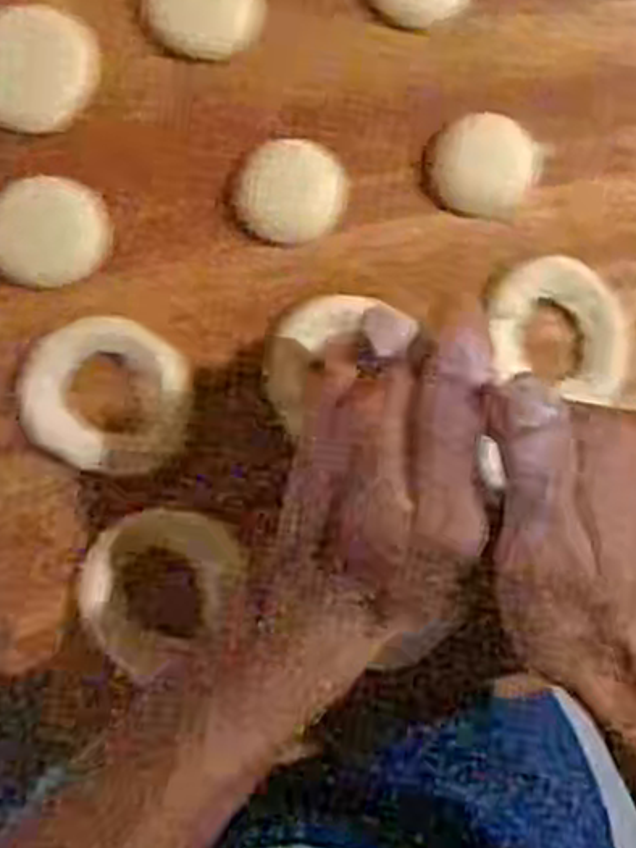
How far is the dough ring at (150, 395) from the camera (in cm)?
47.0
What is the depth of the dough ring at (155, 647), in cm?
46.5
